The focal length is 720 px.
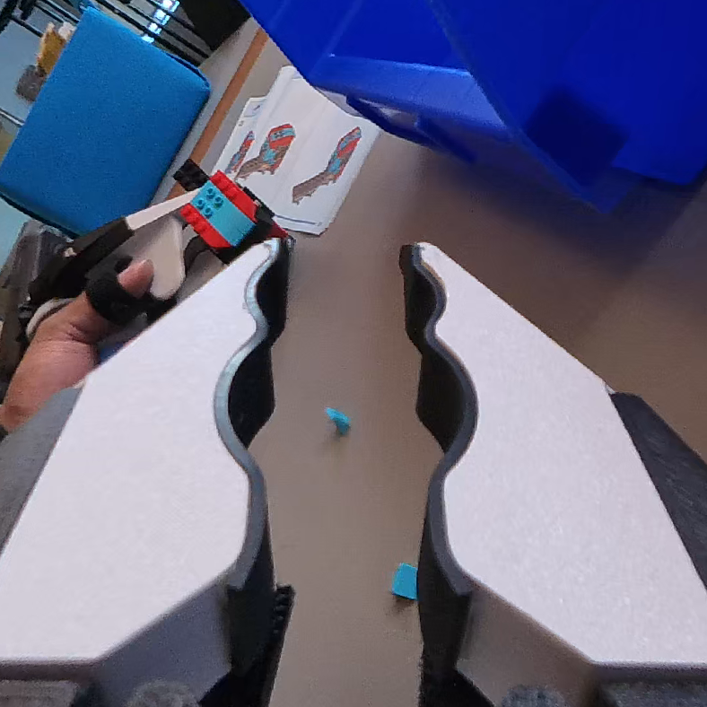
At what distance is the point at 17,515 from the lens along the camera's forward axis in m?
0.08

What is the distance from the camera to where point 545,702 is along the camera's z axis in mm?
62

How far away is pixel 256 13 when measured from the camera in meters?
0.31

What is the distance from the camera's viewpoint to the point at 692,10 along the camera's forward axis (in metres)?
0.15

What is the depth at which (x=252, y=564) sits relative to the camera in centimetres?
7.3

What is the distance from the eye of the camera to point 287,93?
511mm
